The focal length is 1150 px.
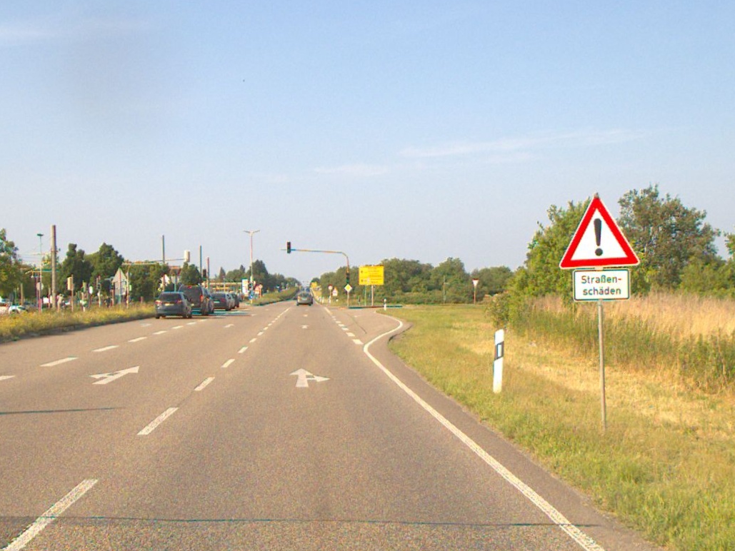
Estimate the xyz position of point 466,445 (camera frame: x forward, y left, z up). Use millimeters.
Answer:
(11769, -999, -1649)

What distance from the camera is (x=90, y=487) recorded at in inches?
348

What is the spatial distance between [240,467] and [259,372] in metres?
12.4

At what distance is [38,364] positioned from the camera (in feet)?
77.5

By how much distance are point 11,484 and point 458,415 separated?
7.02m

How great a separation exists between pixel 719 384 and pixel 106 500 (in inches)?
524

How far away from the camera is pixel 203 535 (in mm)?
7133

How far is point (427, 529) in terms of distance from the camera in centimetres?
757

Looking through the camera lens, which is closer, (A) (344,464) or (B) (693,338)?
(A) (344,464)

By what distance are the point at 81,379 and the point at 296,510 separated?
12.3m

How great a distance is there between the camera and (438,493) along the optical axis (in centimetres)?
876

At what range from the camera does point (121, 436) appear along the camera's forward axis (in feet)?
39.3

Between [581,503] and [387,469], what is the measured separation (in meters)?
2.01

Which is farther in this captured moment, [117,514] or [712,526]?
[117,514]

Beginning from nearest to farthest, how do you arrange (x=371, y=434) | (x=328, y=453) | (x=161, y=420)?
(x=328, y=453) < (x=371, y=434) < (x=161, y=420)

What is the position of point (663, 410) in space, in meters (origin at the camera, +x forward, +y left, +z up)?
(14.81, -3.75, -1.64)

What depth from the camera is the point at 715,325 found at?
66.4 ft

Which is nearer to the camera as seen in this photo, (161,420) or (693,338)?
(161,420)

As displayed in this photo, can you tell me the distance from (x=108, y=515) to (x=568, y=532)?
3054mm

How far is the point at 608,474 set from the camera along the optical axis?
924 centimetres

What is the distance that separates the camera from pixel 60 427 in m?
12.8

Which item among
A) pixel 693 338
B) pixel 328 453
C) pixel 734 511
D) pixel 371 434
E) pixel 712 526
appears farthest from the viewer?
pixel 693 338

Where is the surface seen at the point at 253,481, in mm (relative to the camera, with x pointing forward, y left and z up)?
(9285, 926, -1594)
